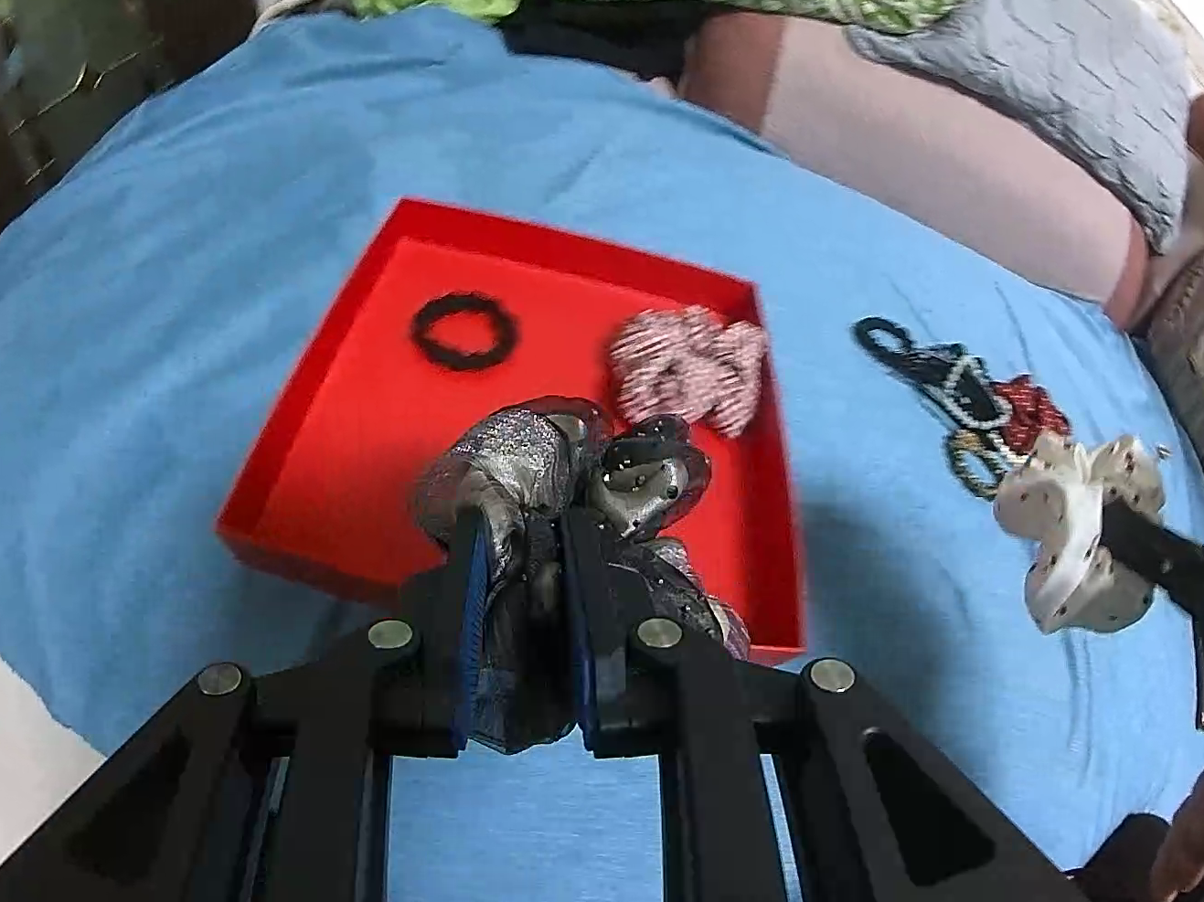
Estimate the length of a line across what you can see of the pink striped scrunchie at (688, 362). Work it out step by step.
Real size ≈ 8.3 cm
Opposite edges: (607, 357), (761, 378)
Apparent size = √((761 − 607)² + (378 − 357)²) = 155 px
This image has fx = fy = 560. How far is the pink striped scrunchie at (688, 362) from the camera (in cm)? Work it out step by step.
Depth = focal length × real size / apparent size = 560 × 8.3 / 155 = 30.0 cm
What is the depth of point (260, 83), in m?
0.477
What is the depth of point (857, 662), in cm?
21.3
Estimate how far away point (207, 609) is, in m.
0.192
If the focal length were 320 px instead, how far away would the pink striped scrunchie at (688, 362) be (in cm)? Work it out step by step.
Depth = focal length × real size / apparent size = 320 × 8.3 / 155 = 17.1 cm
